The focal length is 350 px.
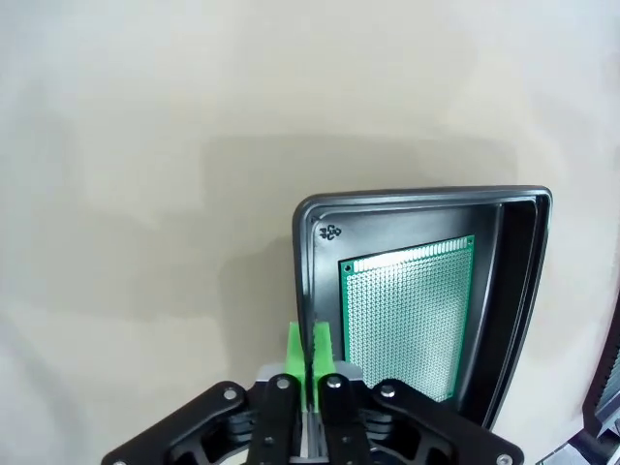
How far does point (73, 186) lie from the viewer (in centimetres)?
13.6

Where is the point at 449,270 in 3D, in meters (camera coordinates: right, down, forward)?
(0.070, 0.017, 0.166)

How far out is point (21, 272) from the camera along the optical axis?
13.7 centimetres

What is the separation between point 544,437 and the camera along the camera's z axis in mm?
311

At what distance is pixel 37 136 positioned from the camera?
0.124 meters

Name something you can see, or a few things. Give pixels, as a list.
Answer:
- tray wall (301, 282)

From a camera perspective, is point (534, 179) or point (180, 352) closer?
point (180, 352)

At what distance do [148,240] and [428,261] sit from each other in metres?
0.133

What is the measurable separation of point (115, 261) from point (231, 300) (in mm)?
61

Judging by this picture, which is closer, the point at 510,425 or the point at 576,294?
the point at 576,294

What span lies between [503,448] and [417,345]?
105 mm

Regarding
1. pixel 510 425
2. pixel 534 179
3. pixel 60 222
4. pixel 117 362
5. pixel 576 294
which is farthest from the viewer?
pixel 510 425

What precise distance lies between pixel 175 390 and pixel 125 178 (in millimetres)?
118

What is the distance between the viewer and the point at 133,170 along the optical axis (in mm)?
142

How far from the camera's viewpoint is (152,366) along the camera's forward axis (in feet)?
0.549

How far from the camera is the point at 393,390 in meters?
0.101

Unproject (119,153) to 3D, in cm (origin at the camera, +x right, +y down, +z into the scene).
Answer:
(-8.6, -3.8, 13.8)

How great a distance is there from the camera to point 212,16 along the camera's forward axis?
0.433 feet
